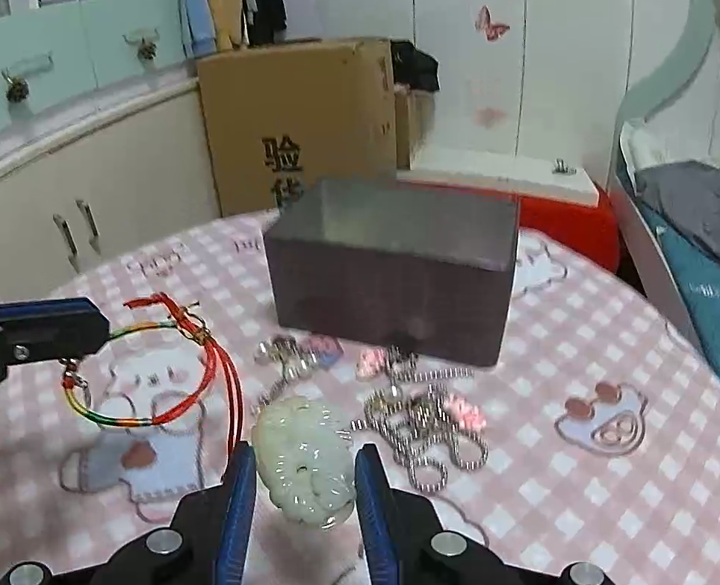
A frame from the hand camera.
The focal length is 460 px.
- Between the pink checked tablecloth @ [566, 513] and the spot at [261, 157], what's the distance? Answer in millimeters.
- 1118 mm.
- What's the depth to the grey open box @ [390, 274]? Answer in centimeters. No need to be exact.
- 25 cm.
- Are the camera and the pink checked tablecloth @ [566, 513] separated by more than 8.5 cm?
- Yes.
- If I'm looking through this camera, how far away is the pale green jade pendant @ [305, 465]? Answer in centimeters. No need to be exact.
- 12 cm.
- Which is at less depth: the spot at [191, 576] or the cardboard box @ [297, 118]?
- The spot at [191, 576].
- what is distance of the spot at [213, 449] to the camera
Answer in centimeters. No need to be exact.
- 21 cm.
